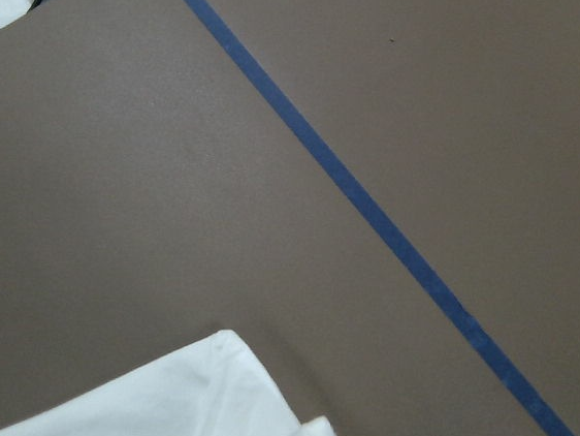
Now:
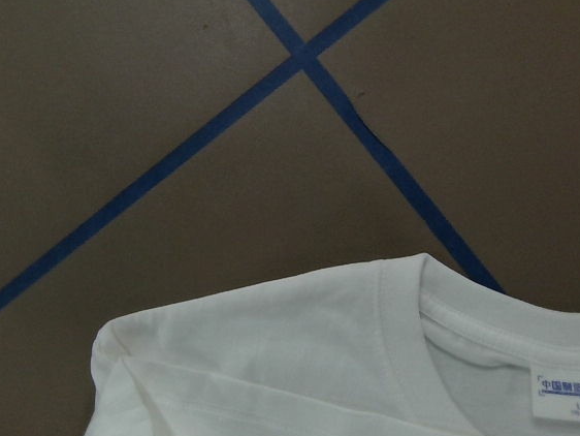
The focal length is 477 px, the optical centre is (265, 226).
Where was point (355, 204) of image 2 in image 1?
out of view
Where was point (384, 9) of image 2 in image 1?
out of view
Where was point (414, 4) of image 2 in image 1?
out of view
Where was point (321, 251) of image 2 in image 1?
out of view
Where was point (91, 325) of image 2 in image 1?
out of view
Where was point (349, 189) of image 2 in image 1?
out of view
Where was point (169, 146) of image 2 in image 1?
out of view
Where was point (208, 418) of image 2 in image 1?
out of view
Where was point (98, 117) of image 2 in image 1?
out of view
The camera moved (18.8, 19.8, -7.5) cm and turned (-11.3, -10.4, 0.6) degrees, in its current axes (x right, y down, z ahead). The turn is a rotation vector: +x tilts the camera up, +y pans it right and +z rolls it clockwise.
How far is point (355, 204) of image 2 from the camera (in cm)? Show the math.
In image 1: out of view, so can't triangulate
Depth by eye ≈ 26.1 cm
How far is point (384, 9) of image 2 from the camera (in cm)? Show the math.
In image 1: out of view, so can't triangulate
Depth by eye ≈ 26.6 cm
